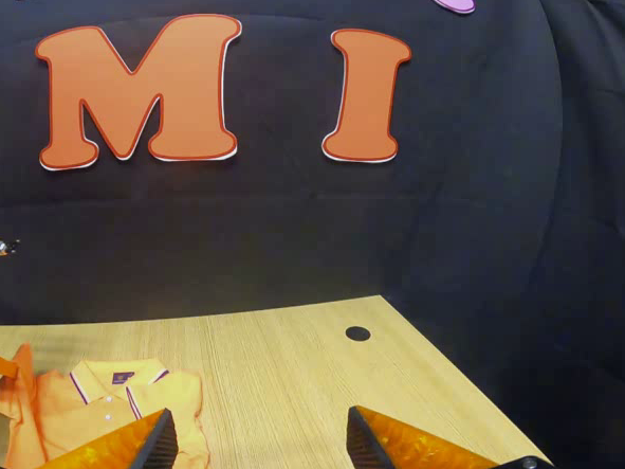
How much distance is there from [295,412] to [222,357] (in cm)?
18.4

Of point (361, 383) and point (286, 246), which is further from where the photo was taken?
point (286, 246)

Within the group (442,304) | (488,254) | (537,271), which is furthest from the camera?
(442,304)

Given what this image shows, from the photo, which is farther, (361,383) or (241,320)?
(241,320)

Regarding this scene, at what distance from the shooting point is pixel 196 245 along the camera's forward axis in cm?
59.7

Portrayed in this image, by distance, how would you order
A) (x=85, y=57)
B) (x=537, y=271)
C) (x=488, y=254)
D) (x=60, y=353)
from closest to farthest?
(x=85, y=57)
(x=60, y=353)
(x=537, y=271)
(x=488, y=254)

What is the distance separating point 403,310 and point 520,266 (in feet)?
1.106

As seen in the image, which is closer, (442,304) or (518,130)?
(518,130)

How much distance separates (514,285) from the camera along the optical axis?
0.670 m

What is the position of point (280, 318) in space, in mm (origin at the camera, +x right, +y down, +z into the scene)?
(-63, 197, 689)

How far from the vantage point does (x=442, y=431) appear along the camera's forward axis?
0.393 metres

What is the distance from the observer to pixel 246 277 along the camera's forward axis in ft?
2.180

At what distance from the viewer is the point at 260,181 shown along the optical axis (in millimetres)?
585

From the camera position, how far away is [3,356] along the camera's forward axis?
40.8 cm

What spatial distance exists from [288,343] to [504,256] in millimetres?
522

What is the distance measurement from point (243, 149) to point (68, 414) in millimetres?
550

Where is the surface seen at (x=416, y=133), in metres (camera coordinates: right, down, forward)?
(0.215, -0.231, 0.645)

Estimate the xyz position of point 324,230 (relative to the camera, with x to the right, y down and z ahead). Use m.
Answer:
(0.024, -0.010, 0.673)

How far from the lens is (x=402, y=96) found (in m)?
0.603

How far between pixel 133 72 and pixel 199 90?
0.115 m

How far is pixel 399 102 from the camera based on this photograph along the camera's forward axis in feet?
1.987

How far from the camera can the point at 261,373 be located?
510 millimetres

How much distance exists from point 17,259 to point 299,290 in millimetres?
598
